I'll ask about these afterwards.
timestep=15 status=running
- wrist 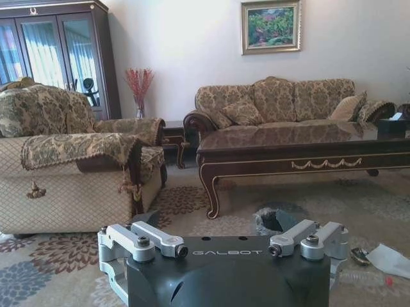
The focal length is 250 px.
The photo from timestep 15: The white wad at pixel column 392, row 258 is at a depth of 1.18 metres.
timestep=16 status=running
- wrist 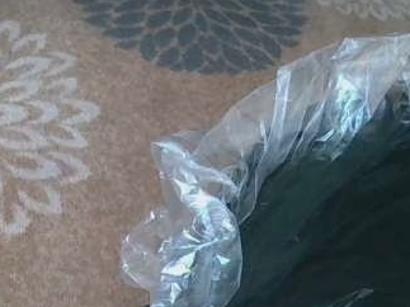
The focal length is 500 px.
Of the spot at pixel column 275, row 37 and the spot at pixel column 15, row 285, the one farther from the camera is the spot at pixel column 275, row 37.
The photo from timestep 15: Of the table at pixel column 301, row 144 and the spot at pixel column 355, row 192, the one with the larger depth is the spot at pixel column 355, row 192.
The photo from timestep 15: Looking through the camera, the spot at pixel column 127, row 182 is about 1.40 metres away.
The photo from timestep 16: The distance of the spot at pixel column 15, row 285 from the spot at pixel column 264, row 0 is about 0.62 metres.
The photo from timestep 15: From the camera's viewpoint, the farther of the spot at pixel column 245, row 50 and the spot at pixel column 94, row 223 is the spot at pixel column 245, row 50.
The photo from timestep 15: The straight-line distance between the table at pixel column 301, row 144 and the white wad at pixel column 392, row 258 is 0.75 metres.
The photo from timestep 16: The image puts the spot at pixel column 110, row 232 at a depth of 0.52 metres.
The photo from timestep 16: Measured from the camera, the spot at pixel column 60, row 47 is 0.69 metres away.
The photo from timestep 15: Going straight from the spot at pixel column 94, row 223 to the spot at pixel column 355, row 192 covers 1.98 metres.
